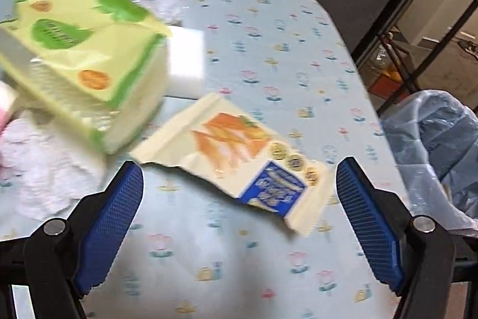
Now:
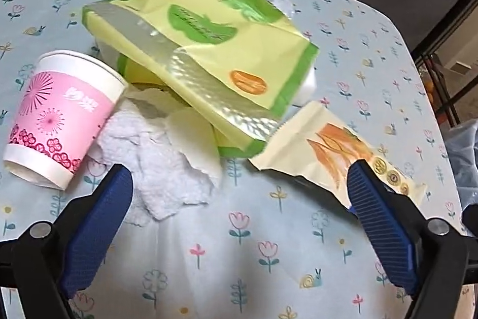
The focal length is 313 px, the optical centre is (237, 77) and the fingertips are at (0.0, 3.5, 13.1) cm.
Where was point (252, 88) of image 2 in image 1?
[97, 84]
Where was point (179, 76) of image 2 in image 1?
[37, 81]
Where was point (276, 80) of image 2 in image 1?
[119, 73]
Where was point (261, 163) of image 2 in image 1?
[144, 157]
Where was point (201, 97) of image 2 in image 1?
[51, 97]
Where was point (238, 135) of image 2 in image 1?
[81, 129]
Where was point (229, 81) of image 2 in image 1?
[77, 80]
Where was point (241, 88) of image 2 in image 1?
[87, 85]
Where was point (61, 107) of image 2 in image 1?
out of view
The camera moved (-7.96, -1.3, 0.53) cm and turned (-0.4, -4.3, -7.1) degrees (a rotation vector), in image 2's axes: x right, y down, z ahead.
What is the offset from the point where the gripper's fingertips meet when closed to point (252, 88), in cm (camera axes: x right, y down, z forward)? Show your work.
Same point in image 1: (97, 84)
Lens distortion: too large to triangulate
Estimated depth ≈ 17.4 cm
Right of the camera = (x - centre x) * depth / focal length = (252 - 237) * 17.4 / 313 = 0.8 cm
Down from the camera = (y - centre y) * depth / focal length = (88 - 77) * 17.4 / 313 = 0.6 cm
From the fingertips = (right, down, depth) - fingertips = (0.8, 0.6, 17.4) - (0.0, 3.5, 13.1) = (0.8, -2.9, 4.3) cm
Would the fingertips close on that exact spot? no
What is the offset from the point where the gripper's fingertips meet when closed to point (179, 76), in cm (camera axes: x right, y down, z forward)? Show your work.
Same point in image 1: (37, 81)
Lens distortion: too large to triangulate
Estimated depth ≈ 16.6 cm
Right of the camera = (x - centre x) * depth / focal length = (179 - 237) * 16.6 / 313 = -3.1 cm
Down from the camera = (y - centre y) * depth / focal length = (76 - 77) * 16.6 / 313 = -0.1 cm
From the fingertips = (right, down, depth) - fingertips = (-3.1, -0.1, 16.6) - (0.0, 3.5, 13.1) = (-3.1, -3.6, 3.5) cm
Would the fingertips close on that exact spot? no
